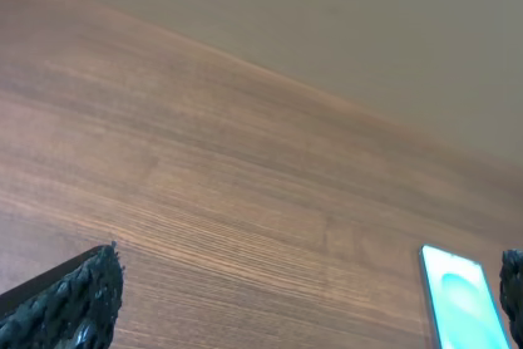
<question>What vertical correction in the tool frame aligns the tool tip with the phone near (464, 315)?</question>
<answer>224 mm down</answer>
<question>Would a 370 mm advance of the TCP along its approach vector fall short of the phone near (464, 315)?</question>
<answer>No</answer>
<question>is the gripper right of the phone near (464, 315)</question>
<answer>No</answer>
